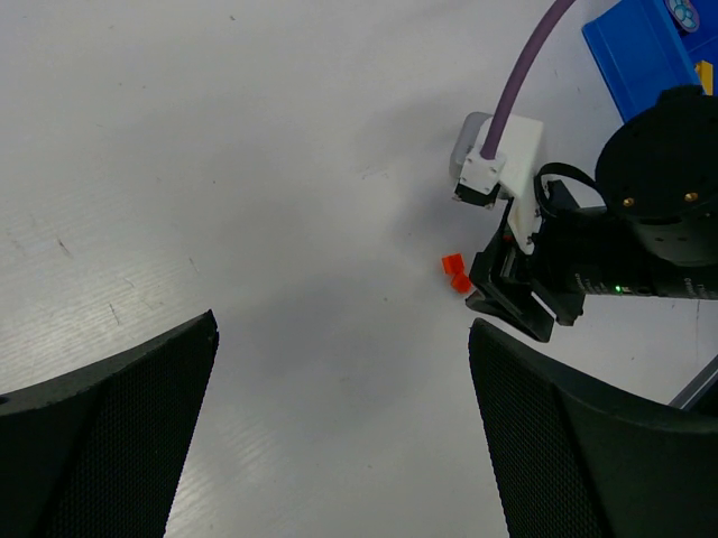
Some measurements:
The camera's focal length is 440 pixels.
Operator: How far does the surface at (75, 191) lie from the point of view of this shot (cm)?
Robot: Estimated at 31.1 cm.
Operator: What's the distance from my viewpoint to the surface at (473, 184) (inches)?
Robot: 9.6 in from the camera.
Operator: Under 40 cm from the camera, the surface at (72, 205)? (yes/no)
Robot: yes
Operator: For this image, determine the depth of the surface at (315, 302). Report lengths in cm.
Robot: Roughly 36.6 cm from the viewpoint.
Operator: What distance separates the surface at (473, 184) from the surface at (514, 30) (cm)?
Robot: roughly 32.9 cm
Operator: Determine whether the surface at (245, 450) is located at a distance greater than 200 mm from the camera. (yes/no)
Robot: yes
